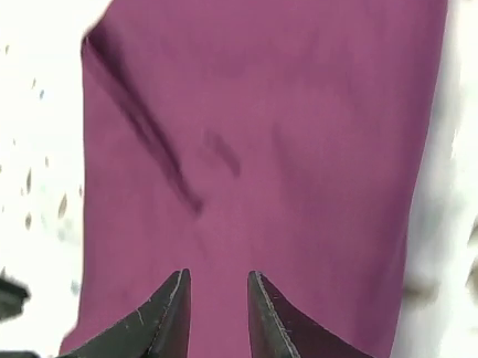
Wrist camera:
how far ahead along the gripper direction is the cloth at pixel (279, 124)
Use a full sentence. To be level with the cloth at pixel (279, 124), the gripper must still advance 11.2 centimetres.
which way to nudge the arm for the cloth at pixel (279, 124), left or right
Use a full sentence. With the gripper as reference, the cloth at pixel (279, 124) sits to the right.
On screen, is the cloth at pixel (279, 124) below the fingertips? No.
